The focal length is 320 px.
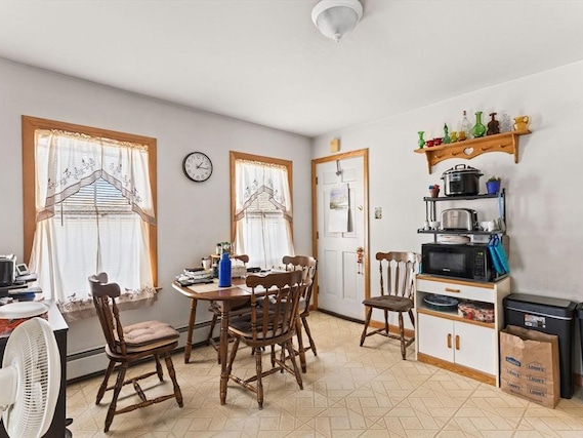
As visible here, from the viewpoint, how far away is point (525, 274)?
8.97ft

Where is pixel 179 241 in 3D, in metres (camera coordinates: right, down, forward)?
(-1.16, 0.24, 3.36)

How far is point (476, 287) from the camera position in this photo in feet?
8.46

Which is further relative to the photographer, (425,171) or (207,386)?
(425,171)

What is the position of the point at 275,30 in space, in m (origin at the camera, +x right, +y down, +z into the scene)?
(-0.10, -1.22, 2.06)

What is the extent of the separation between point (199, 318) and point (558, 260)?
3.42 m

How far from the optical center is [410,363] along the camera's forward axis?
114 inches

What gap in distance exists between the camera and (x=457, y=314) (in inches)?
108

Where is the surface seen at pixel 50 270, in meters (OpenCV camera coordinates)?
(-1.92, 0.41, 2.60)

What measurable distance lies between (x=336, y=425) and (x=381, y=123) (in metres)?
3.17

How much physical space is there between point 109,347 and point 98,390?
0.57 meters

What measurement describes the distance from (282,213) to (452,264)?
2.24 m

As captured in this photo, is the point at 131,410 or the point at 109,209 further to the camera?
the point at 109,209

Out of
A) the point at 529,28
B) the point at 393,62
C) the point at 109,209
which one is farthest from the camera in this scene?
the point at 109,209

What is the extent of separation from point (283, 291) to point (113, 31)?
2068 millimetres

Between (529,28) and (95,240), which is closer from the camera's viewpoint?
(529,28)

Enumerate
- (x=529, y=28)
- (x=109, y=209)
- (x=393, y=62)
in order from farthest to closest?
(x=109, y=209) → (x=393, y=62) → (x=529, y=28)

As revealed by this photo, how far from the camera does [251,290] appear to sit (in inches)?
96.4

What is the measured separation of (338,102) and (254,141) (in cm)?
123

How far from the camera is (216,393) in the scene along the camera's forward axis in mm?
2487

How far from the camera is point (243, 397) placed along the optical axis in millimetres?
2413

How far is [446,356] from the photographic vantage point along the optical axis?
2758mm

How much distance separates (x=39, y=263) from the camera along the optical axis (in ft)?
8.44
